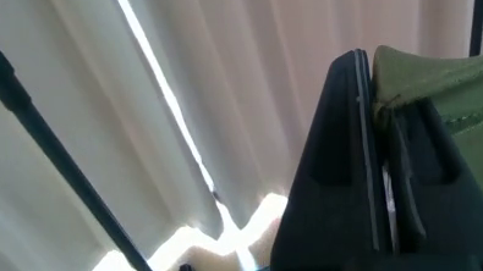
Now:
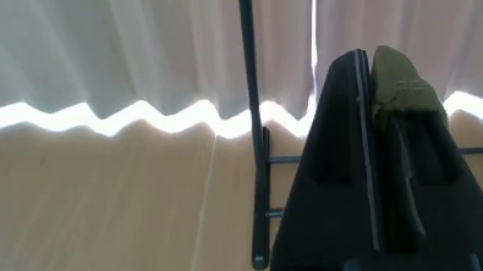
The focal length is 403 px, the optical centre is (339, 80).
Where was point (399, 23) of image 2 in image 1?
[278, 118]
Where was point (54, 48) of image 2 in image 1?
out of view
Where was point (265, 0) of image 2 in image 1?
[133, 143]
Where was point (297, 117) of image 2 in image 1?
[215, 237]
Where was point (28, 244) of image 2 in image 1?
out of view
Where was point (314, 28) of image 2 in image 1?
[195, 152]
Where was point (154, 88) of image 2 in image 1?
out of view
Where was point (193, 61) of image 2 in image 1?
[77, 227]
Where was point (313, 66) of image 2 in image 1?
[210, 187]
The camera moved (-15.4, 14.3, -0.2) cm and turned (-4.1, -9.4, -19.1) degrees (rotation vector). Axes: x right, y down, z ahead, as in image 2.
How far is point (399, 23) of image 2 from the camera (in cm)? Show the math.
Same point in image 1: (278, 118)
Lens distortion: small
With the camera's turn undone = (278, 118) rotated by (4.1, 9.4, 19.1) degrees = (339, 78)
Shift in x = 339 − 399 = -60 px
Pixels from centre = 339 − 339 = 0 px
Depth = (focal length × move right − pixels from centre × move ahead) ÷ shift = (403 × (-15.4) − 0 × (-0.2)) ÷ (-60) = (-6206.2 − 0) ÷ (-60) = -6206.2 ÷ (-60) = 103.4 cm
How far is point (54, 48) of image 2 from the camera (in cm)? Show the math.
Same point in image 1: out of view, so can't triangulate
Estimated depth ≈ 104.2 cm
